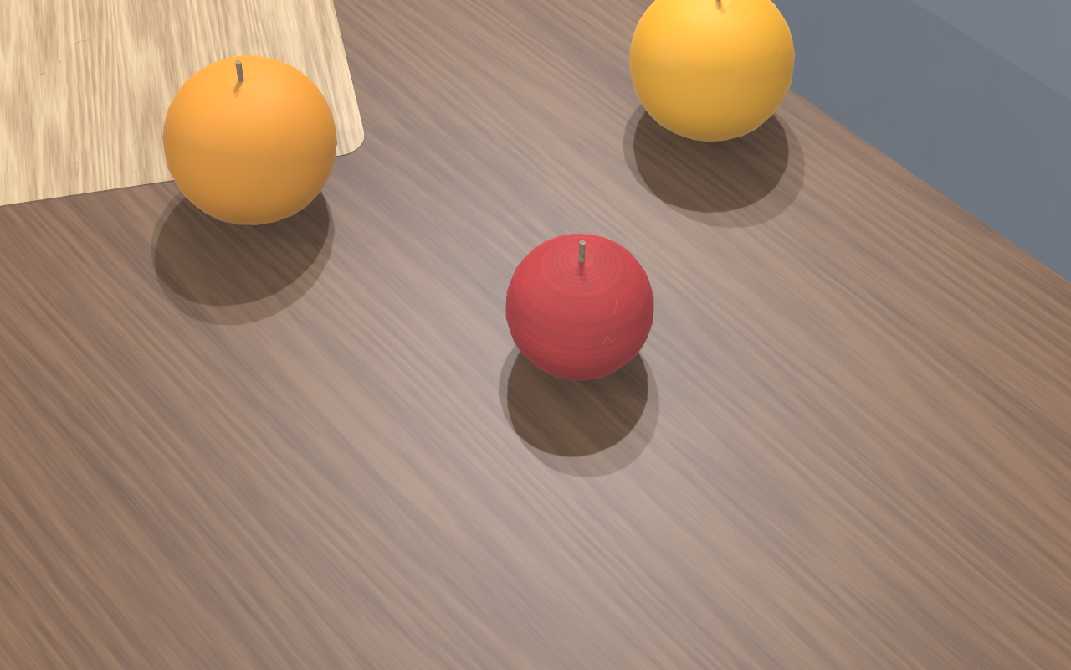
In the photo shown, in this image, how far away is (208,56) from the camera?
2.836ft

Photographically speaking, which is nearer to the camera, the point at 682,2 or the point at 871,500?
the point at 871,500

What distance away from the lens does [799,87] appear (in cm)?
135.5

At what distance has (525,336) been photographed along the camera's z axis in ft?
2.302

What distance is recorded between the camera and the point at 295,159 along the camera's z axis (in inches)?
29.34

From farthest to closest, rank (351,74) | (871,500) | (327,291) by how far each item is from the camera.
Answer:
1. (351,74)
2. (327,291)
3. (871,500)

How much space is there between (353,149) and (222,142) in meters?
0.098

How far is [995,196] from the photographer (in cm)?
124.6

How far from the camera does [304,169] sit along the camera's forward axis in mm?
750

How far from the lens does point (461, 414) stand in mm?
717

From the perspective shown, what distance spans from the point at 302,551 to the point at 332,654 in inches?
1.89

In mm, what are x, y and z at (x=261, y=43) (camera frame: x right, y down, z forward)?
(-138, -147, 872)

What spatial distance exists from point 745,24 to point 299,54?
231 millimetres

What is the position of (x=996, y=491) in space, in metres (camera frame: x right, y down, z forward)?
(0.186, 0.063, 0.694)

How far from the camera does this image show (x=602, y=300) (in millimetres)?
690

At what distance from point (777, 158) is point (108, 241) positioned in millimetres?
314

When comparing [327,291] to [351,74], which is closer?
[327,291]

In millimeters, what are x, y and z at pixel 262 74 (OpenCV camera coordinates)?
(-119, -113, 750)

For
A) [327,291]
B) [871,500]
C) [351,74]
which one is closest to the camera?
[871,500]

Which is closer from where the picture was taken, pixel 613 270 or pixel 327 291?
pixel 613 270

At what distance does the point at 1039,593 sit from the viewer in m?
0.662

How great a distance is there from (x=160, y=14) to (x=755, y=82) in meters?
0.315
